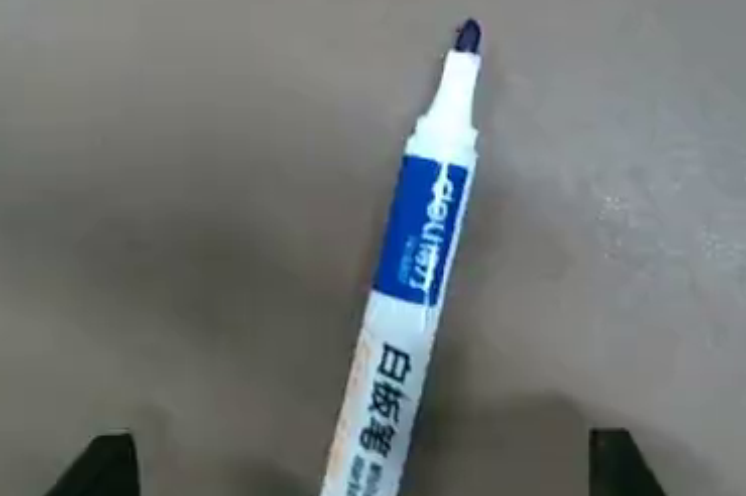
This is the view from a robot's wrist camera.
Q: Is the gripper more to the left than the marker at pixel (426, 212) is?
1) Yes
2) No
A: 1
